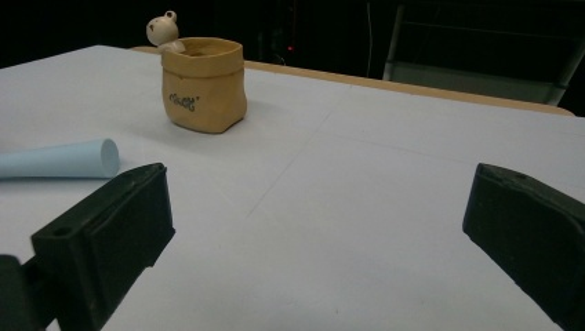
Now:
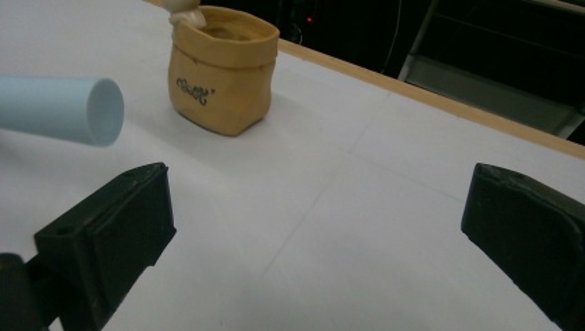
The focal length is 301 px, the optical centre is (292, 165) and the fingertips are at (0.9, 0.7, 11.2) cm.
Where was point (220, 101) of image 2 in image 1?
[204, 105]
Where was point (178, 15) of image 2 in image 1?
[163, 46]
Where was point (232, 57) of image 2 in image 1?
[207, 68]
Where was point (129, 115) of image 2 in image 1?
[135, 131]
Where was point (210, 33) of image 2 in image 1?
[189, 55]
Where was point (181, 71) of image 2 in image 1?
[171, 88]
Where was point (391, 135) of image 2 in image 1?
[352, 115]
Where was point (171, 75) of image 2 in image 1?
[165, 94]
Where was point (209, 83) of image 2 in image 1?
[193, 92]
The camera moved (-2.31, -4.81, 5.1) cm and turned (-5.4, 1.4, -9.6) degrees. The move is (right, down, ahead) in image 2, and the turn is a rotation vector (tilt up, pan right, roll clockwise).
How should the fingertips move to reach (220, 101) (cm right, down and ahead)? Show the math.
Same point in image 1: (204, 105)
Lens distortion: small
Corrected for the turn = (204, 105) rotated by (5.4, -1.4, 9.6) degrees = (208, 59)
Parallax in y = 59 - 101 = -42 px
Pixels from centre = 59 - 165 = -106 px
Depth = (focal length · move down - pixels from centre · move ahead) / parallax = (301 · (-4.81) - (-106) · 5.1) / (-42) = (-1447.81 - (-540.6)) / (-42) = -907.21 / (-42) = 21.6 cm
Right of the camera = (x - centre x) · depth / focal length = (220 - 292) · 21.6 / 301 = -5.2 cm
Down from the camera = (y - centre y) · depth / focal length = (101 - 165) · 21.6 / 301 = -4.6 cm
Offset = (right, down, depth) - fingertips = (-5.2, -4.6, 21.6) - (0.9, 0.7, 11.2) = (-6.1, -5.3, 10.4) cm
Between the fingers? no
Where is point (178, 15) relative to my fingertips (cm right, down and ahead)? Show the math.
Same point in image 1: (163, 46)
Lens distortion: small
Corrected for the turn = (163, 46) rotated by (5.4, -1.4, 9.6) degrees = (173, -12)
Parallax in y = -12 - 15 = -27 px
Pixels from centre = -12 - 165 = -177 px
Depth = (focal length · move down - pixels from centre · move ahead) / parallax = (301 · (-4.81) - (-177) · 5.1) / (-27) = (-1447.81 - (-902.7)) / (-27) = -545.11 / (-27) = 20.2 cm
Right of the camera = (x - centre x) · depth / focal length = (178 - 292) · 20.2 / 301 = -7.7 cm
Down from the camera = (y - centre y) · depth / focal length = (15 - 165) · 20.2 / 301 = -10.1 cm
Offset = (right, down, depth) - fingertips = (-7.7, -10.1, 20.2) - (0.9, 0.7, 11.2) = (-8.6, -10.8, 9.0) cm
Between the fingers? no
